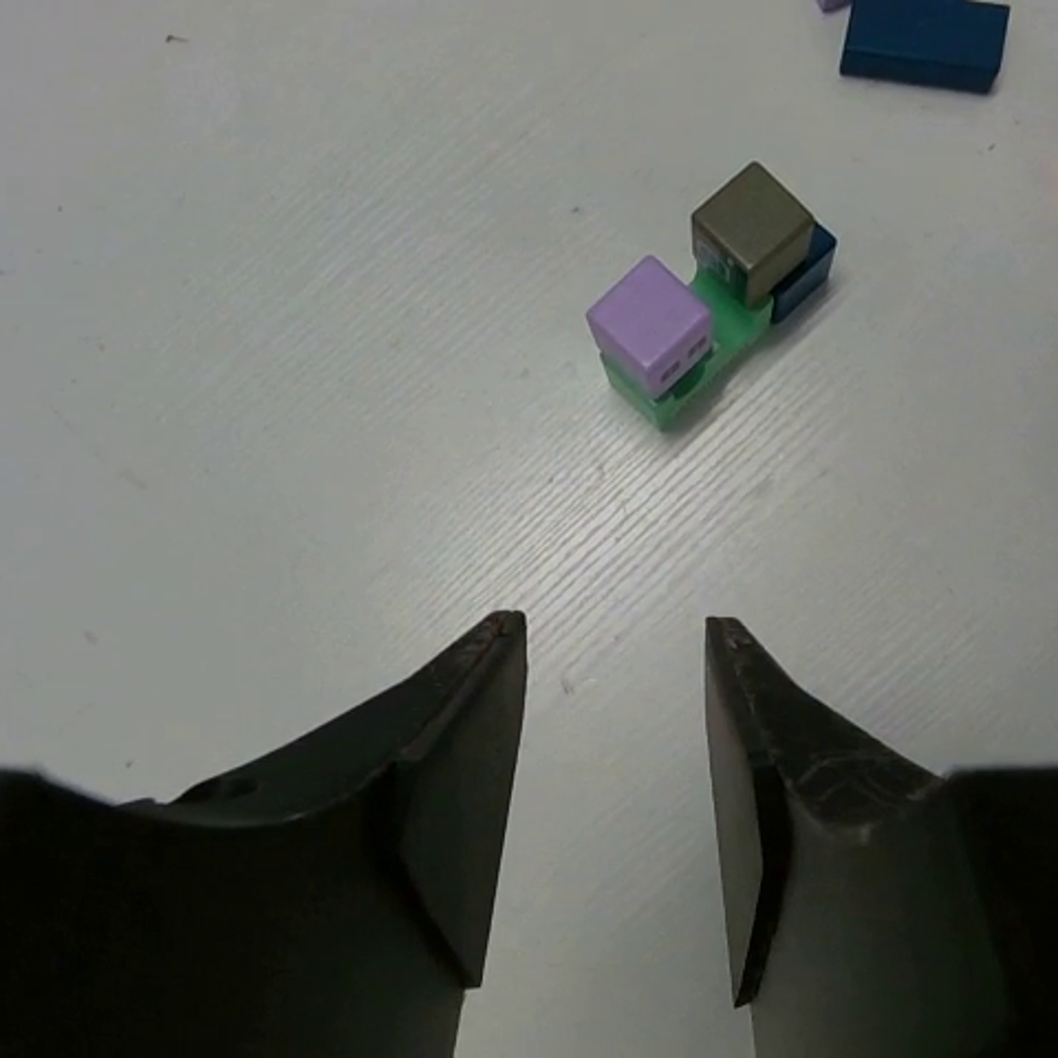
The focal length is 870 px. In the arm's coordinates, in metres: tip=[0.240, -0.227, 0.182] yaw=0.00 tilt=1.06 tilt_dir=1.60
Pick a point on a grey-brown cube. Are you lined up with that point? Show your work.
Grey-brown cube: pixel (754, 225)
Going straight down, the gripper lands at: (655, 666)
Error right in the picture ≈ 0.035 m
Error up in the picture ≈ 0.137 m
Picture right, in the arm's axes = (cos(yaw), sin(yaw)) = (cos(0.00), sin(0.00)) = (1.000, 0.000)
Picture up, in the arm's axes = (-sin(yaw), cos(yaw)) = (0.000, 1.000)
Move = error right × picture right + error up × picture up = 0.035 × (1.000, 0.000) + 0.137 × (0.000, 1.000) = (0.035, 0.137) m
New position = tip + move = (0.240, -0.227) + (0.035, 0.137) = (0.275, -0.090) m
Distance to move = √(0.035² + 0.137²) = 0.141 m
Lined up (within 0.02 m)? 0.141 ≥ 0.02, so no
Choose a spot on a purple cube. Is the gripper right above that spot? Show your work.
Purple cube: pixel (651, 325)
Going straight down, the gripper lands at: (655, 666)
Error right in the picture ≈ 0.002 m
Error up in the picture ≈ 0.105 m
Picture right, in the arm's axes = (cos(yaw), sin(yaw)) = (cos(0.00), sin(0.00)) = (1.000, 0.000)
Picture up, in the arm's axes = (-sin(yaw), cos(yaw)) = (0.000, 1.000)
Move = error right × picture right + error up × picture up = 0.002 × (1.000, 0.000) + 0.105 × (0.000, 1.000) = (0.002, 0.105) m
New position = tip + move = (0.240, -0.227) + (0.002, 0.105) = (0.242, -0.122) m
Distance to move = √(0.002² + 0.105²) = 0.105 m
Lined up (within 0.02 m)? 0.105 ≥ 0.02, so no
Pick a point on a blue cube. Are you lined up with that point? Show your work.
Blue cube: pixel (787, 296)
Going straight down, the gripper lands at: (655, 666)
Error right in the picture ≈ 0.049 m
Error up in the picture ≈ 0.131 m
Picture right, in the arm's axes = (cos(yaw), sin(yaw)) = (cos(0.00), sin(0.00)) = (1.000, 0.000)
Picture up, in the arm's axes = (-sin(yaw), cos(yaw)) = (0.000, 1.000)
Move = error right × picture right + error up × picture up = 0.049 × (1.000, 0.000) + 0.131 × (0.000, 1.000) = (0.049, 0.131) m
New position = tip + move = (0.240, -0.227) + (0.049, 0.131) = (0.289, -0.096) m
Distance to move = √(0.049² + 0.131²) = 0.140 m
Lined up (within 0.02 m)? 0.140 ≥ 0.02, so no
